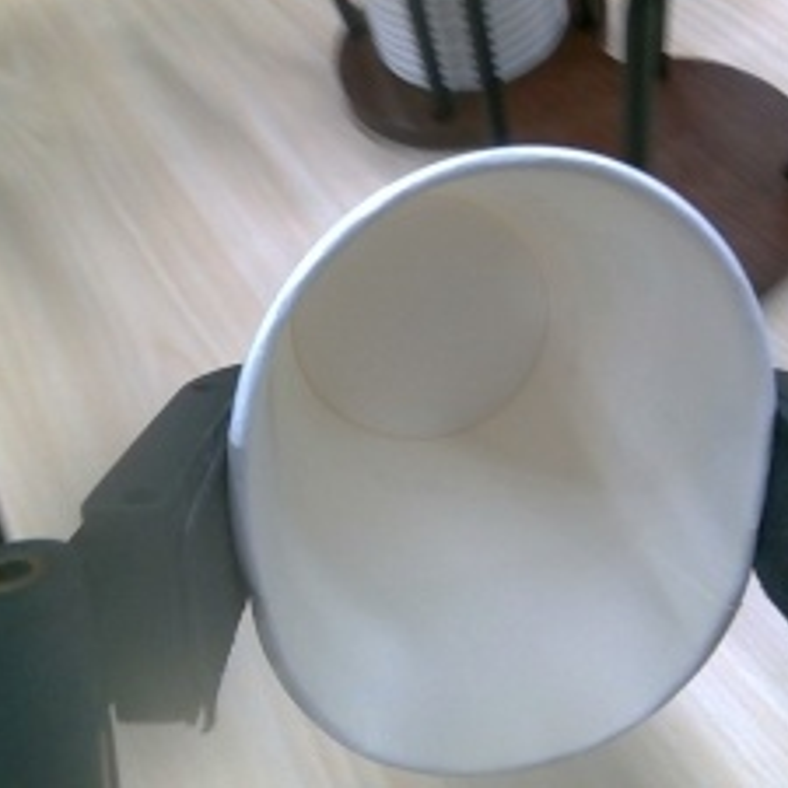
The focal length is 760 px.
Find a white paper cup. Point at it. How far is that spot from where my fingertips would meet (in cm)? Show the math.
Where the fingertips would meet: pixel (493, 411), depth ≈ 11.2 cm
White paper cup: pixel (502, 408), depth ≈ 15.2 cm
Ahead = object depth − fingertip depth = 15.2 − 11.2 = 4.0 cm
Right of the fingertips ≈ 0.5 cm
Down from the fingertips ≈ 0.2 cm
Total distance = √(ahead² + right² + down²) = √(4.0² + 0.5² + 0.2²) = 4.0 cm
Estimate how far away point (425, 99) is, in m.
0.278
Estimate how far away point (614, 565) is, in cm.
10.4
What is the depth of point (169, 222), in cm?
29.3
